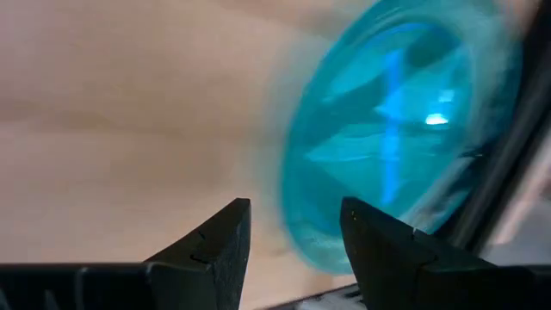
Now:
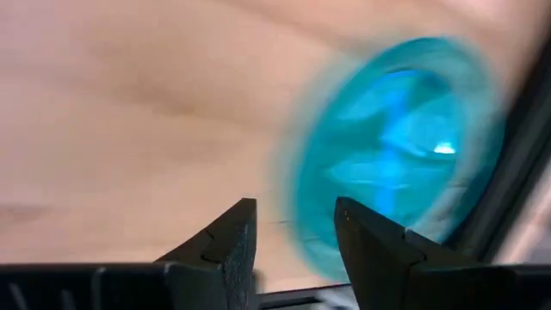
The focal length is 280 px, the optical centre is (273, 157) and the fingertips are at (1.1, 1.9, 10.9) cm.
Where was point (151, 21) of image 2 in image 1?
out of view
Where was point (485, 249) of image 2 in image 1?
[478, 232]
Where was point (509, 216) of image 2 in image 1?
[507, 190]
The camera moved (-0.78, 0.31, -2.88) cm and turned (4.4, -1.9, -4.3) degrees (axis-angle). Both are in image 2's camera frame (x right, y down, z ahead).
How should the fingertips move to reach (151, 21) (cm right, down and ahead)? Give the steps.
Same point in image 1: out of view, so can't triangulate
Estimated depth ≈ 10.0 cm
Right of the camera = (x - centre x) * depth / focal length = (151 - 273) * 10.0 / 280 = -4.4 cm
Down from the camera = (y - centre y) * depth / focal length = (21 - 157) * 10.0 / 280 = -4.9 cm
From the fingertips = (right, down, depth) - fingertips = (-4.4, -4.9, 10.0) - (1.1, 1.9, 10.9) = (-5.5, -6.8, -0.9) cm
Between the fingers? no
